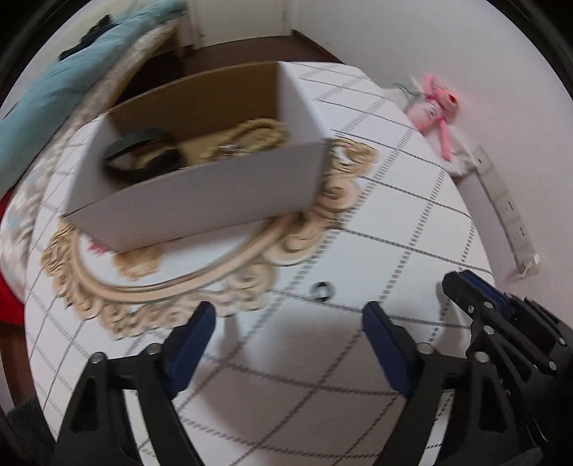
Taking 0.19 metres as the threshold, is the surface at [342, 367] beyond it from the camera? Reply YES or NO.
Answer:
NO
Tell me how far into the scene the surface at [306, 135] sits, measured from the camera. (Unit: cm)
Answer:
The depth is 13.6 centimetres.
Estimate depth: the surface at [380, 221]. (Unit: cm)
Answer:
It's roughly 16.6 centimetres from the lens.
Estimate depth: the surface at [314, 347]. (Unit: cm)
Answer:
It's about 13.1 centimetres away.
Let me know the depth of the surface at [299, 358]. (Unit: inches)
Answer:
Looks like 5.0 inches.
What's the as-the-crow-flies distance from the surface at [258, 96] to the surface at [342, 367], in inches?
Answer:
Around 9.2 inches.
